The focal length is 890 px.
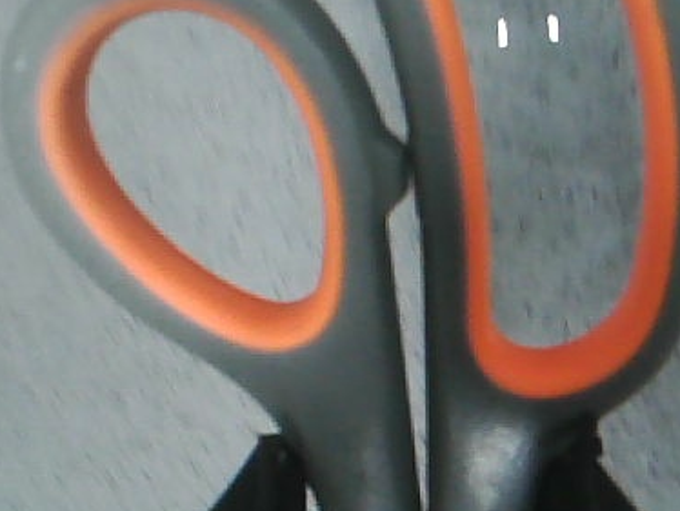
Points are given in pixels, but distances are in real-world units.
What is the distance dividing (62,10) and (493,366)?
0.064 metres

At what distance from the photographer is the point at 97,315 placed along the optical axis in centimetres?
40.5

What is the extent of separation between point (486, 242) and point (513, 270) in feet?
0.648

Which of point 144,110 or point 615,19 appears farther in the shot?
point 144,110

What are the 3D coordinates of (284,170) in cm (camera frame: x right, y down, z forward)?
(-2.1, -3.3, 34.8)

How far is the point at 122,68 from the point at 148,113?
0.077ft

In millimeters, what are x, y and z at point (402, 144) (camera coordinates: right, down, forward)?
(8, -13, 107)

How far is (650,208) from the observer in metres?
0.107

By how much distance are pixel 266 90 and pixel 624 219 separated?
0.483ft

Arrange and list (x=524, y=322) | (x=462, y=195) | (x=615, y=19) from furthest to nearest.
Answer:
(x=524, y=322) > (x=615, y=19) > (x=462, y=195)

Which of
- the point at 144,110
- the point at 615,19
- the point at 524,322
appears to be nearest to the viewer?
the point at 615,19

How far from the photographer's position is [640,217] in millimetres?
277

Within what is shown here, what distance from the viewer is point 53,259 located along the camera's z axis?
1.367 feet

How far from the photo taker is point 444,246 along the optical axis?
0.106 metres

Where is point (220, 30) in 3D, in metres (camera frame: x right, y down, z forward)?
(-0.046, -0.088, 0.359)

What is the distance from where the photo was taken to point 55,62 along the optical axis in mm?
105

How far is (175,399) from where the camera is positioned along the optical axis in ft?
1.262

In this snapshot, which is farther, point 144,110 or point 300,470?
point 144,110

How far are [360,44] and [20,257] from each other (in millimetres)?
198

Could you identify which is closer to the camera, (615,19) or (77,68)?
(77,68)

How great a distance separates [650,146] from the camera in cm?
10.7

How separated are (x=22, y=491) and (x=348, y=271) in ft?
1.240

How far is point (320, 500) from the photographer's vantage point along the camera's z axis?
120 mm
